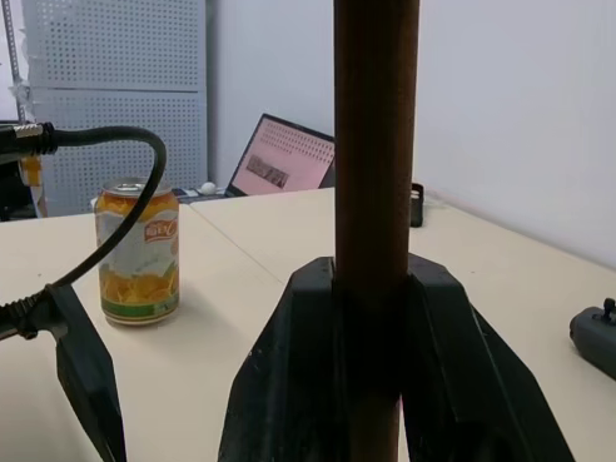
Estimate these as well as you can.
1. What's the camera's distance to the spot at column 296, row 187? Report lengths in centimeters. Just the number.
109.9
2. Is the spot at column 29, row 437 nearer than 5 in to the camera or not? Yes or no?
No
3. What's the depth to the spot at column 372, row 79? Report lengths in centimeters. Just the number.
7.3
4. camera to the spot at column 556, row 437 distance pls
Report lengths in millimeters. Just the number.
59
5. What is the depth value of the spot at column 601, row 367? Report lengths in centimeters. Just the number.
39.9
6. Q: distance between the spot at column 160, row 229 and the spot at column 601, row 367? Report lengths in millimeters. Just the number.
378
